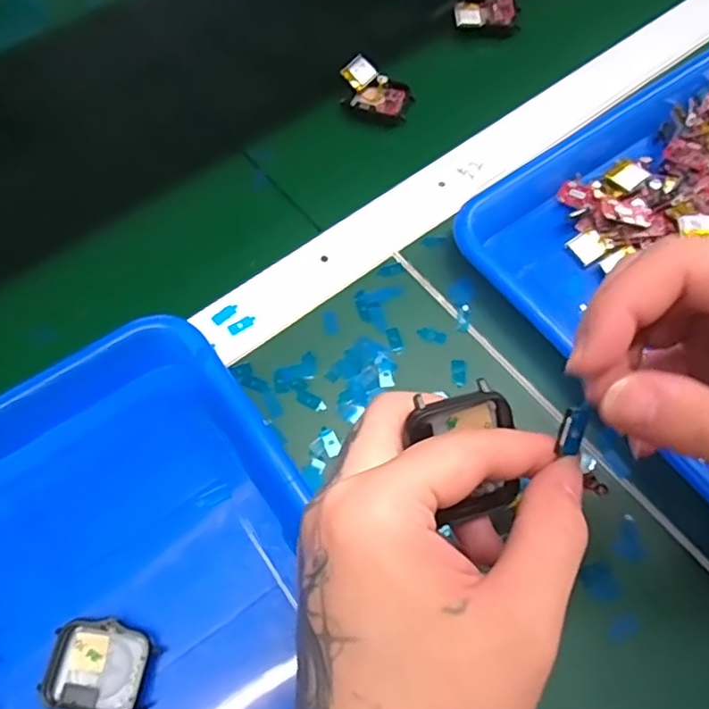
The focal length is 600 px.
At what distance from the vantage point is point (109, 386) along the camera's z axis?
32.0cm

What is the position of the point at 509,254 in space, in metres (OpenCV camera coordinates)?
(0.097, -0.063, 0.378)

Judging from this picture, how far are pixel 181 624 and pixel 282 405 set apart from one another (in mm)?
120

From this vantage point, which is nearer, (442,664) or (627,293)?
(442,664)

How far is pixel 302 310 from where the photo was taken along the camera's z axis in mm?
361

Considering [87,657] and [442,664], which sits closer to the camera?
[442,664]

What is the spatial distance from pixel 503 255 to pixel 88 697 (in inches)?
12.65

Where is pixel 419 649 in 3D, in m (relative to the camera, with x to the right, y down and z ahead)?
(0.016, 0.073, 0.149)

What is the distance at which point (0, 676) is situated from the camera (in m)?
0.273

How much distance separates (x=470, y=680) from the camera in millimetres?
149

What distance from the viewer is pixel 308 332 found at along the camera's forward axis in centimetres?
35.7

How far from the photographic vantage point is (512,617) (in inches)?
6.12

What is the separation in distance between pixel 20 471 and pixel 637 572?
12.41 inches

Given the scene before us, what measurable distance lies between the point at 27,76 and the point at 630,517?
3.263 ft

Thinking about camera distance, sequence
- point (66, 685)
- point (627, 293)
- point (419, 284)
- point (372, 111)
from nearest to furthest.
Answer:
point (627, 293)
point (66, 685)
point (419, 284)
point (372, 111)

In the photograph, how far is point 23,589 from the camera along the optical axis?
0.290 m

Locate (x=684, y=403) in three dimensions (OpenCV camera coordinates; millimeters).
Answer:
(94, 14, 173)

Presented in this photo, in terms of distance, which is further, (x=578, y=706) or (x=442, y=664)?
(x=578, y=706)

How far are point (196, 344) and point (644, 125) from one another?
13.43 inches

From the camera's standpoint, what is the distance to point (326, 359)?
34.8cm

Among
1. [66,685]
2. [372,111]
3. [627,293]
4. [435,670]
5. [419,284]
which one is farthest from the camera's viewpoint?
[372,111]

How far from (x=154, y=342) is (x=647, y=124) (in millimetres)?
363

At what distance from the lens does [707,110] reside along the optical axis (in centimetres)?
38.2
